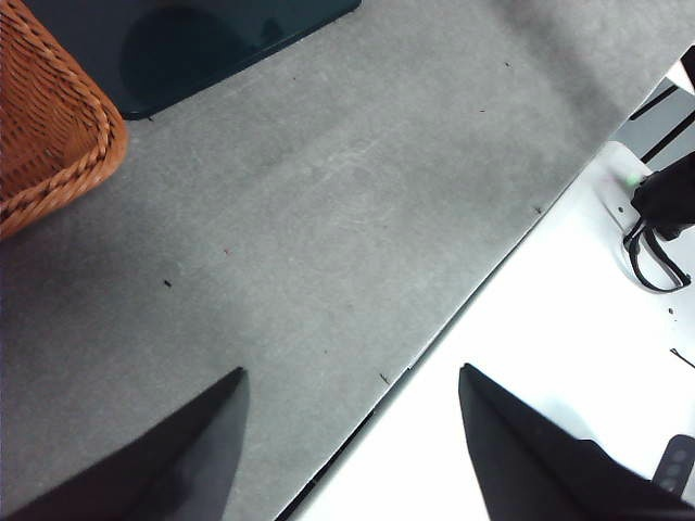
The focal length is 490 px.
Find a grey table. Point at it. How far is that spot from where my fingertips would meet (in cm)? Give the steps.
Where the fingertips would meet: pixel (359, 379), depth ≈ 12.3 cm
Grey table: pixel (326, 217), depth ≈ 37.2 cm
Ahead = object depth - fingertip depth = 37.2 - 12.3 = 24.9 cm
Right of the fingertips ≈ -2.3 cm
Down from the fingertips ≈ -6.3 cm
Total distance = sqrt(ahead^2 + right^2 + down^2) = sqrt(24.9^2 + (-2.3)^2 + (-6.3)^2) = 25.8 cm
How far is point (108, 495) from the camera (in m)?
0.071
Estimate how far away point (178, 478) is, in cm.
8.4
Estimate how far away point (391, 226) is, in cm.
38.9
